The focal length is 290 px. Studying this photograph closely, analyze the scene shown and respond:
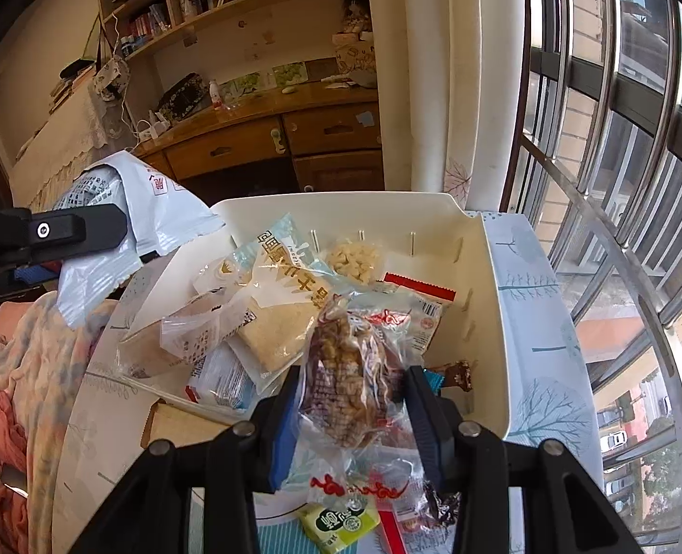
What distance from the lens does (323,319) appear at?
11.8 cm

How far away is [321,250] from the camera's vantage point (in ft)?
1.23

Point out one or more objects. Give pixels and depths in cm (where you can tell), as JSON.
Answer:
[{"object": "tan card box", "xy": [183, 427], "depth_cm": 23.1}, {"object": "pale blue cake packet", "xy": [283, 298], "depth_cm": 25.5}, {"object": "red-printed clear wrapper", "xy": [393, 494]}, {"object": "green sachet", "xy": [340, 525], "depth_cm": 15.8}]

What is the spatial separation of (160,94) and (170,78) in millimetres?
104

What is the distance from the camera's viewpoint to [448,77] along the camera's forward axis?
0.887 feet

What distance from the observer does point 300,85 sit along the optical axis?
102.0cm

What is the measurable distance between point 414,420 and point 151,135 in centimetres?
150.8

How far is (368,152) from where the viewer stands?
87.6 cm

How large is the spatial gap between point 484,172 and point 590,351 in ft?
4.96

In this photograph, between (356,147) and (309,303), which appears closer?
(309,303)

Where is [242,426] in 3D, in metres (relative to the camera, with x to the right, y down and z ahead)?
(-0.030, 0.044, 0.076)

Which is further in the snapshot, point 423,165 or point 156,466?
point 423,165

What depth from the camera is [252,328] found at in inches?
9.45

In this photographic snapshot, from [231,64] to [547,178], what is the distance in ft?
4.68

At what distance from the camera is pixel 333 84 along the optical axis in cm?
92.8

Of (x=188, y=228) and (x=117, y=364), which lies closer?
(x=188, y=228)

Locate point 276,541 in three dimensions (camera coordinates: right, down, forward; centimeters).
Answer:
(-5.7, 21.5, 16.2)

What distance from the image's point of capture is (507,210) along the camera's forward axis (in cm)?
61.6
